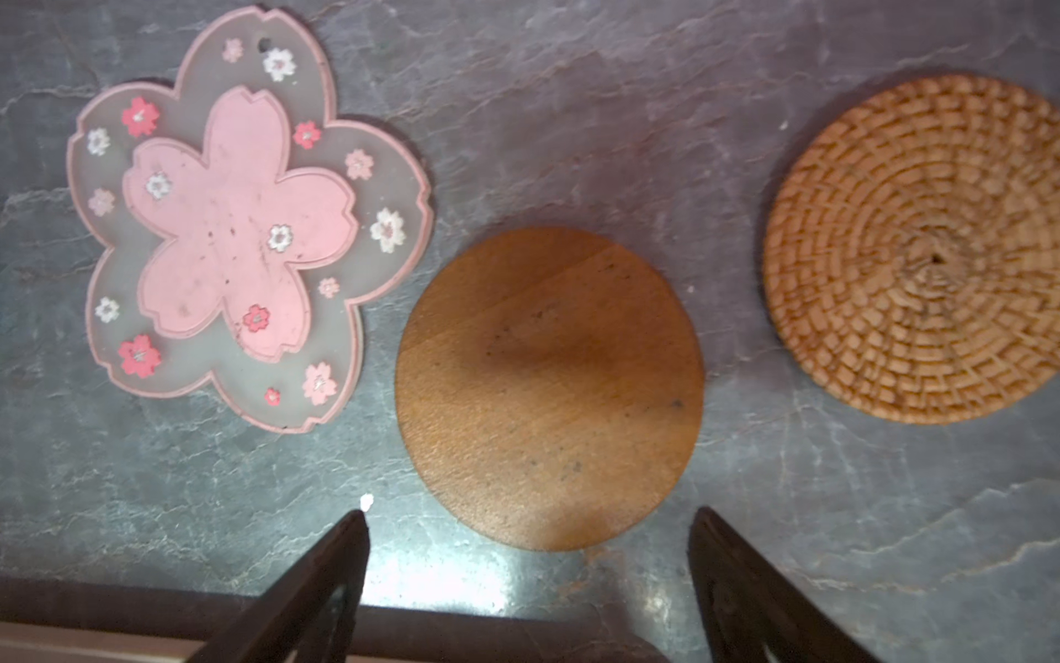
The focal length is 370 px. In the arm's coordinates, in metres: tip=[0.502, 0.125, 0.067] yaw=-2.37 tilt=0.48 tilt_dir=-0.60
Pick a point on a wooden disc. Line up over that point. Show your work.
Wooden disc: pixel (548, 390)
Where the gripper would land: (536, 476)
Gap right in the picture ≈ 0.005 m
Gap up in the picture ≈ 0.029 m
Picture right, in the arm's axes = (cos(yaw), sin(yaw)) = (cos(-2.37), sin(-2.37)) = (-0.717, -0.697)
Picture up, in the arm's axes = (-sin(yaw), cos(yaw)) = (0.697, -0.717)
Move = gap right * picture right + gap up * picture up = 0.005 * (-0.717, -0.697) + 0.029 * (0.697, -0.717) = (0.017, -0.024) m
New position = tip + move = (0.502, 0.125) + (0.017, -0.024) = (0.519, 0.101) m
Distance to move = sqrt(0.017^2 + (-0.024)^2) = 0.029 m
Lined up to begin with (within 0.02 m)? 0.029 >= 0.02, so no
